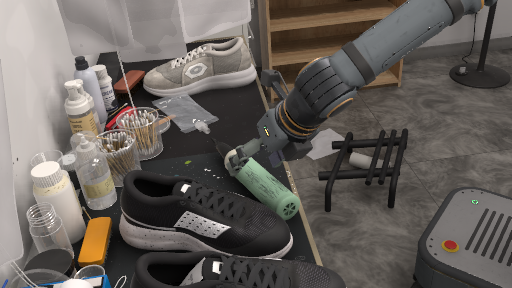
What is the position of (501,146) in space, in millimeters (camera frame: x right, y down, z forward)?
(1121, 11, 2197)

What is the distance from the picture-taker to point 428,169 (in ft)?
6.862

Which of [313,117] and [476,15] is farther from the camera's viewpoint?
[476,15]

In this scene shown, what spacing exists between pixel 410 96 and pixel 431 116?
0.232m

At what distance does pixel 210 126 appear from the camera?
3.429ft

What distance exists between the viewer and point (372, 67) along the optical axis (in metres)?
0.604

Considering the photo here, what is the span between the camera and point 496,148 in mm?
2187

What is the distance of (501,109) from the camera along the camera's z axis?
2.470 meters

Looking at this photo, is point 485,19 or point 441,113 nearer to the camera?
point 441,113

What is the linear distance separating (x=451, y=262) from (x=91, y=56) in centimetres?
115.9

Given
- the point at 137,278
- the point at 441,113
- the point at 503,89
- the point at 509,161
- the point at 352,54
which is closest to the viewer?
the point at 137,278

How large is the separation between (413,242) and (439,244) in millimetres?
358

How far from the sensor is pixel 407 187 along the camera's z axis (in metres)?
1.999

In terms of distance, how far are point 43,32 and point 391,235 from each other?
53.10 inches

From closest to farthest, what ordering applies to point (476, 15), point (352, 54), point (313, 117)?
point (352, 54)
point (313, 117)
point (476, 15)

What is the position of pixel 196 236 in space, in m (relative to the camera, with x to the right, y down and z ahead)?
(-0.087, 0.136, 0.706)

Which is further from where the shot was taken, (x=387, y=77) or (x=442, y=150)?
(x=387, y=77)

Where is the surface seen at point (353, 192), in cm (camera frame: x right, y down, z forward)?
(40.4, 20.1, 199.6)

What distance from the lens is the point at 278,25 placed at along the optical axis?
2505 mm

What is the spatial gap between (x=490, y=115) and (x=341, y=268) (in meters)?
1.308

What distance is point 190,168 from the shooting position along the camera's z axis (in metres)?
0.918

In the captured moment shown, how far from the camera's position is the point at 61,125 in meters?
1.014

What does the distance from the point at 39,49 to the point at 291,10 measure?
1946mm
